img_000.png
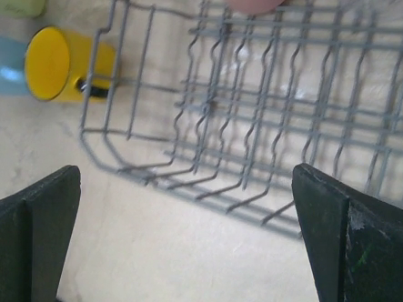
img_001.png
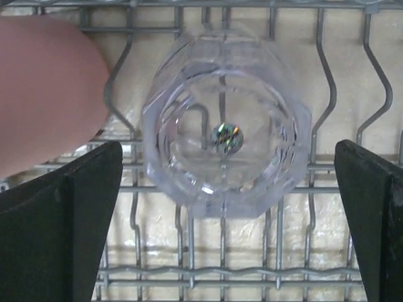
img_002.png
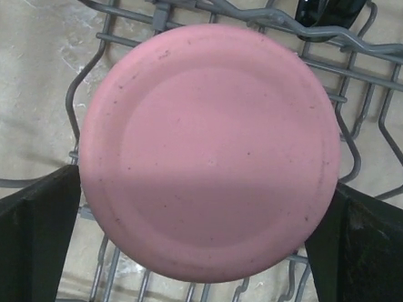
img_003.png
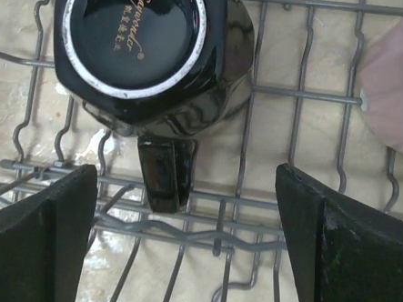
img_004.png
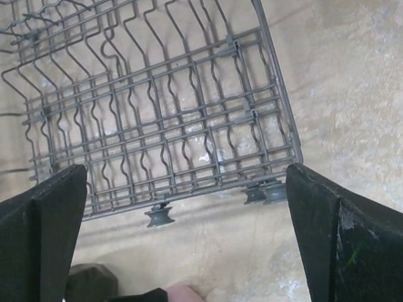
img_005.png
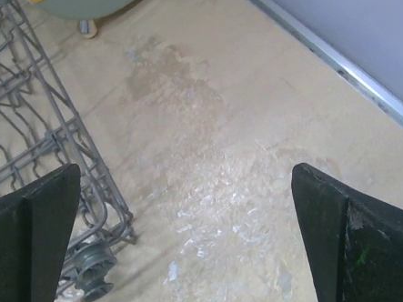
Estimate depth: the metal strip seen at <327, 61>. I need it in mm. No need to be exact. 380 mm
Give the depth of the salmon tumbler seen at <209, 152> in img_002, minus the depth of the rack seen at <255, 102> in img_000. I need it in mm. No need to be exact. -271 mm
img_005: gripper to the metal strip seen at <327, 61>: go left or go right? right
